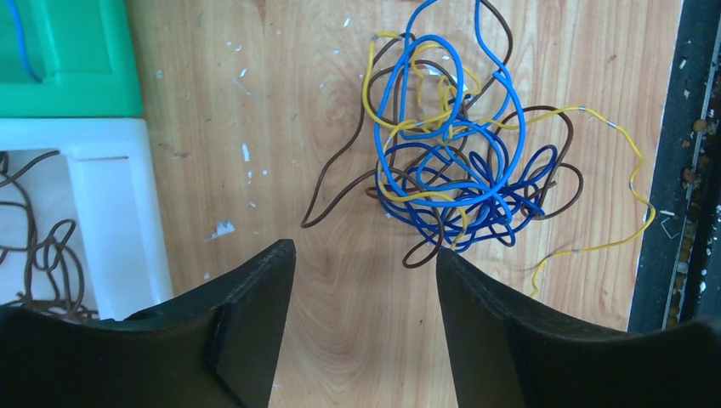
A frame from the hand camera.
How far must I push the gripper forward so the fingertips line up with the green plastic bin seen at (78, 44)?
Something like 4.8cm.
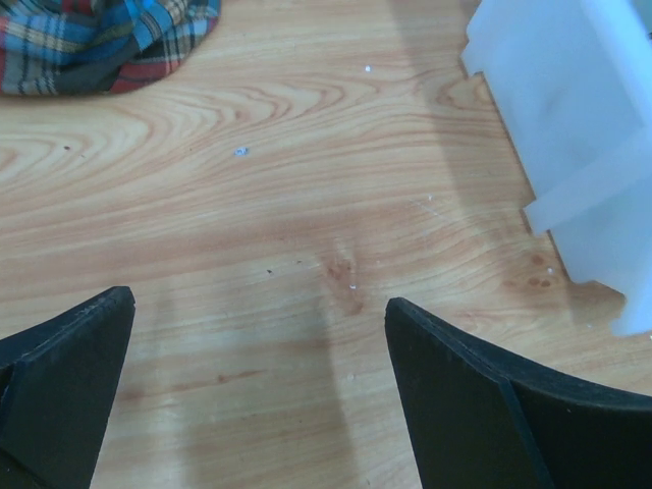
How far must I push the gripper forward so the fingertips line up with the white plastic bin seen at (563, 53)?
Something like 8.6cm.
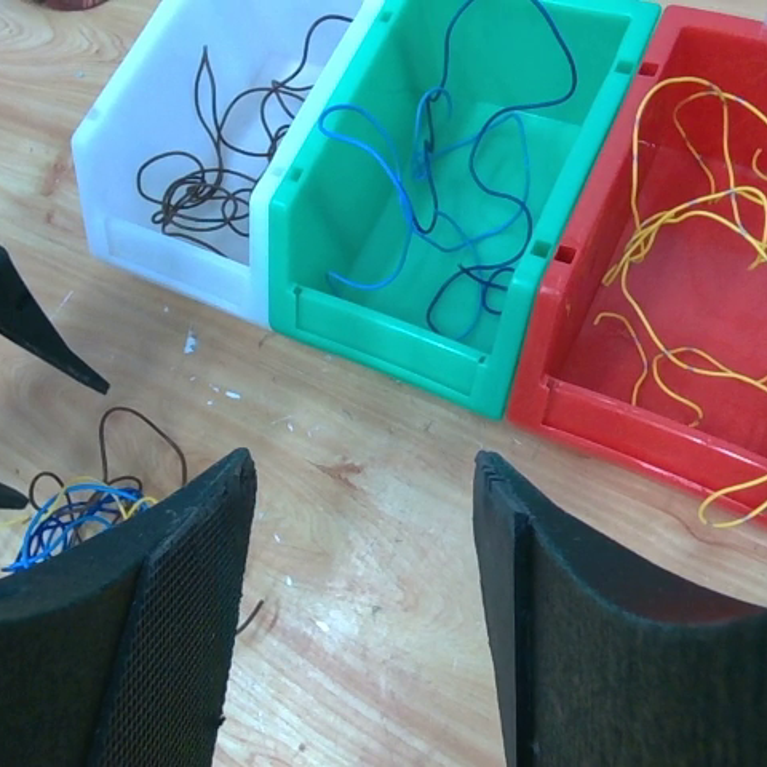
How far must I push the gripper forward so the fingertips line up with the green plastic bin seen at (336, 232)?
Something like 18.7cm.
